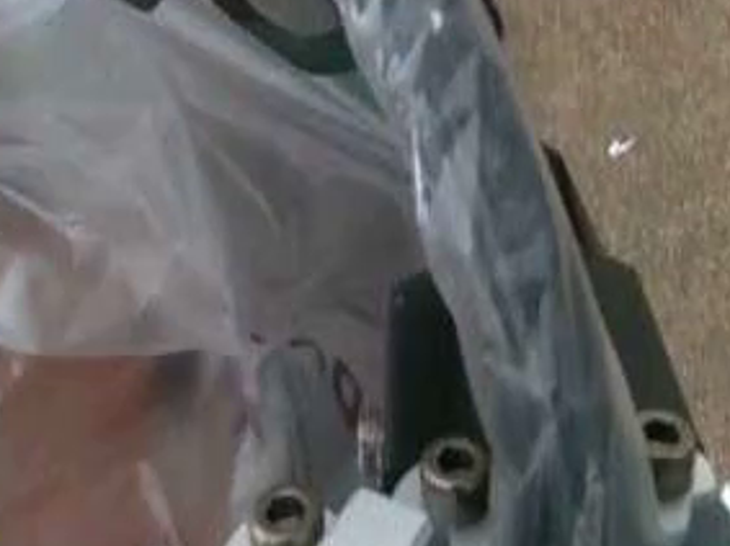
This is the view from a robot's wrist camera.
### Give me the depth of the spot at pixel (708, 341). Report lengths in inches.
Around 13 in.

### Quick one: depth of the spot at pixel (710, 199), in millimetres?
Around 328 mm.

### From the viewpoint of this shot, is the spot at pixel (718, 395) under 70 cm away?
Yes.

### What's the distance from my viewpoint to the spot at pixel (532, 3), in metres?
Around 0.37 m.

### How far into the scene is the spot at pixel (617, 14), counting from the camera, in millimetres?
Around 351 mm.

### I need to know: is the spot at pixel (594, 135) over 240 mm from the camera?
Yes.

